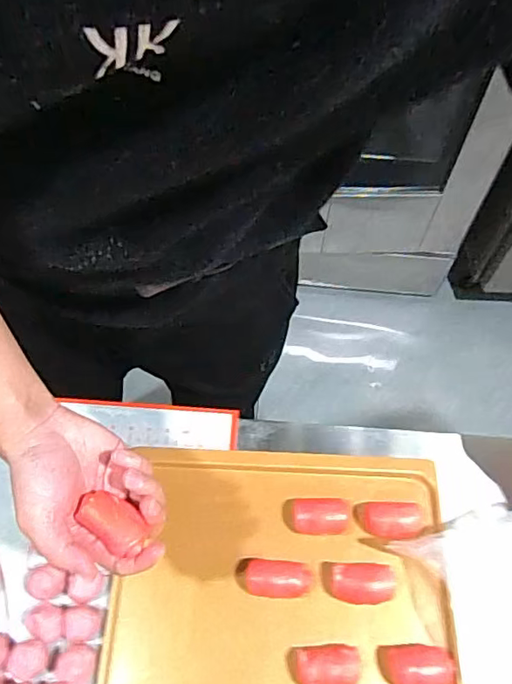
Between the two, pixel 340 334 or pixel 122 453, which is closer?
pixel 122 453

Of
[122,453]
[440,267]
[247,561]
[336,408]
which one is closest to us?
[122,453]

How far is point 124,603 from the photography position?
1.572 ft

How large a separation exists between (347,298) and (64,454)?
138.6 centimetres

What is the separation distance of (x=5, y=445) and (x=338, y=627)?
13.09 inches

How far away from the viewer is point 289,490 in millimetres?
540

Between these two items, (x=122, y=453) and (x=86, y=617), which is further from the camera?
(x=86, y=617)

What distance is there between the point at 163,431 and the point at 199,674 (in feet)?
0.771

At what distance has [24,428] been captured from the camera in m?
0.377

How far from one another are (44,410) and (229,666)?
11.11 inches

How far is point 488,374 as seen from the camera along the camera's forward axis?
1539 millimetres

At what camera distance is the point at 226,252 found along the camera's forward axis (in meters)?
0.447

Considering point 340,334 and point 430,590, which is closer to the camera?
point 430,590

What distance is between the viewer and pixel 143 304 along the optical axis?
507mm

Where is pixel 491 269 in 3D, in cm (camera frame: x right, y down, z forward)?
(61.9, -18.7, 146.7)

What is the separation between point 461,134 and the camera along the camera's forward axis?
123.1 centimetres

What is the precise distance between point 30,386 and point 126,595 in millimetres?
225

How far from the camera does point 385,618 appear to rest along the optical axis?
48.1 cm

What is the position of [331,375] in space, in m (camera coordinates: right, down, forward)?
(0.212, 0.097, 1.542)

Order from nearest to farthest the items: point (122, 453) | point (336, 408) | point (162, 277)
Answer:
point (122, 453)
point (162, 277)
point (336, 408)

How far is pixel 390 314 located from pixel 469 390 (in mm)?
320

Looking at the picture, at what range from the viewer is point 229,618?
1.587 ft

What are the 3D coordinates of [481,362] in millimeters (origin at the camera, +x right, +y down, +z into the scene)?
(641, 60, 1563)
